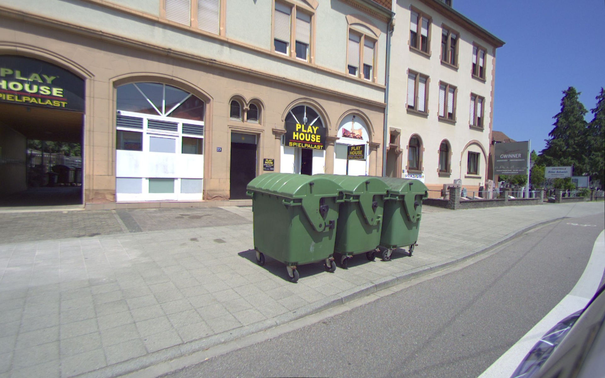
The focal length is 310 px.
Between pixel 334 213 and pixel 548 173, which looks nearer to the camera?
pixel 334 213

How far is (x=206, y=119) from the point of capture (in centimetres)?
1088

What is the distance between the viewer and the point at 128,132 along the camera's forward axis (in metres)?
9.93

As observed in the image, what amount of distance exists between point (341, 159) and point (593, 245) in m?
9.15

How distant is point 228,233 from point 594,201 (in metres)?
30.9

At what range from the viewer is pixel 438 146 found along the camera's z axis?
62.3ft

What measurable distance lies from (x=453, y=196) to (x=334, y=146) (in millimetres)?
6209

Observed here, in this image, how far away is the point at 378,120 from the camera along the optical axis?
15838 mm

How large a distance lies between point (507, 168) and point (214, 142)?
20779 millimetres

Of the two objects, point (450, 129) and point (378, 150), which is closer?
point (378, 150)

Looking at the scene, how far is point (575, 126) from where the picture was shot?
159 feet

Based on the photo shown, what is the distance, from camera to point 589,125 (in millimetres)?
47594

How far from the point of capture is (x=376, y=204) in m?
5.14

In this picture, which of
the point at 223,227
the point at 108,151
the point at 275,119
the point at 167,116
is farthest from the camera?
the point at 275,119

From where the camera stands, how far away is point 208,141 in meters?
10.9

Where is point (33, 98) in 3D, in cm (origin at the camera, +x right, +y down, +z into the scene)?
(-704, -223, 832)

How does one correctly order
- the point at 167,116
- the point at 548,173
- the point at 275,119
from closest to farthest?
the point at 167,116 → the point at 275,119 → the point at 548,173

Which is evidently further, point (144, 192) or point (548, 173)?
point (548, 173)

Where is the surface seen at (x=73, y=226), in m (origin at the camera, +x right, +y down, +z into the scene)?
(-5.04, 0.90, 7.02)

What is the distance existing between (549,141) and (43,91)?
207 feet

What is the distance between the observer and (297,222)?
4250mm

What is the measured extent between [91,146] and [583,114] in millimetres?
63953

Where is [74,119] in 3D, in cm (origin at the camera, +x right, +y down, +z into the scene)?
(-724, -205, 1010)
